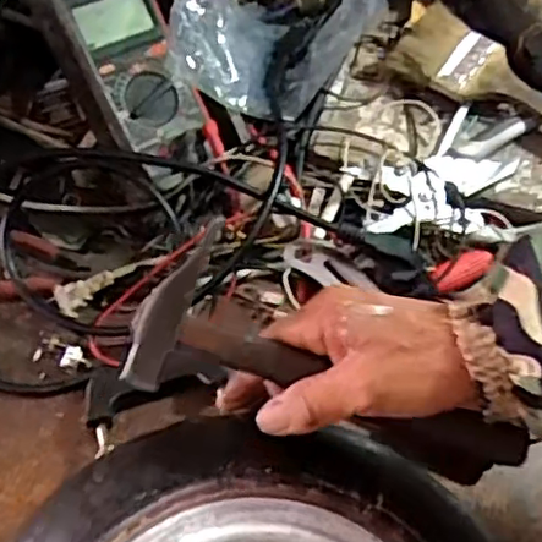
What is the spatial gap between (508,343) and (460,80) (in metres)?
0.372

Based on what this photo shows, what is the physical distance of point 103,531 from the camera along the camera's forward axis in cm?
39.3

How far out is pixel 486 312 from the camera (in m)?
0.370

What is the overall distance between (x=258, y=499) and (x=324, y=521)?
0.116 feet

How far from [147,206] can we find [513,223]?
294 millimetres

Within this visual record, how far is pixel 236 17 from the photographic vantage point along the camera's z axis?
673 mm

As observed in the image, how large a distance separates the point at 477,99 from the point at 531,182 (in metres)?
0.087

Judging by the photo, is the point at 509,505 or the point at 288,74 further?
the point at 288,74

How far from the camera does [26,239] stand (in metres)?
0.624

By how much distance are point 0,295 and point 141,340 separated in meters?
0.253

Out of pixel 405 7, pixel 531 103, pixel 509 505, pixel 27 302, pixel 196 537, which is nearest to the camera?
pixel 196 537

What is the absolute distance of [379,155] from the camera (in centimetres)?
65.8

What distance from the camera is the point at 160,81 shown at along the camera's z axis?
2.079ft

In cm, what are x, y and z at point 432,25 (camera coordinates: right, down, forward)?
(14.0, -21.4, 67.8)

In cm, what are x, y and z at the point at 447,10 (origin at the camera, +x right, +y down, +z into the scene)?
(15.5, -23.1, 69.1)

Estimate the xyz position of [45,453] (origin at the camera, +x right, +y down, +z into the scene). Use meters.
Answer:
(-0.162, 0.131, 0.546)

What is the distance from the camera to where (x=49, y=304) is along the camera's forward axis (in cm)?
58.9

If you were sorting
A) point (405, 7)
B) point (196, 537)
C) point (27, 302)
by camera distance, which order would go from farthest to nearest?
1. point (405, 7)
2. point (27, 302)
3. point (196, 537)

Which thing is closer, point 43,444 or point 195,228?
point 43,444

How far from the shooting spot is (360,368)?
372 mm

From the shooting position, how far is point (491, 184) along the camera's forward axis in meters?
0.646

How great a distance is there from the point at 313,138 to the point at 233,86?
8.2 centimetres

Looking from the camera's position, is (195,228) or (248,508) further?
(195,228)
